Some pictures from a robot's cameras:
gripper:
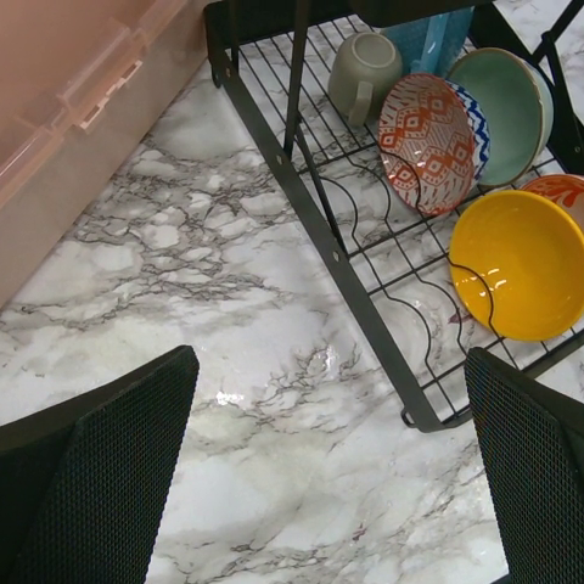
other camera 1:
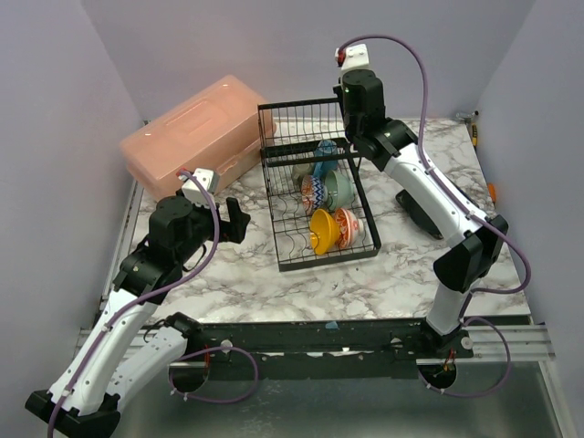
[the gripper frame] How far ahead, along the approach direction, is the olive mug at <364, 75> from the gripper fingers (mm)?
About 331 mm.
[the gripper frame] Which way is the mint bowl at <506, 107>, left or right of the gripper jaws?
Right.
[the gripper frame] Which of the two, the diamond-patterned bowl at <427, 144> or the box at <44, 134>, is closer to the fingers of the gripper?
The box.
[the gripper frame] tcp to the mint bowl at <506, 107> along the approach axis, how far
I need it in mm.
About 310 mm.
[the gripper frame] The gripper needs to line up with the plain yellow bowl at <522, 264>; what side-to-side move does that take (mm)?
149 mm right.
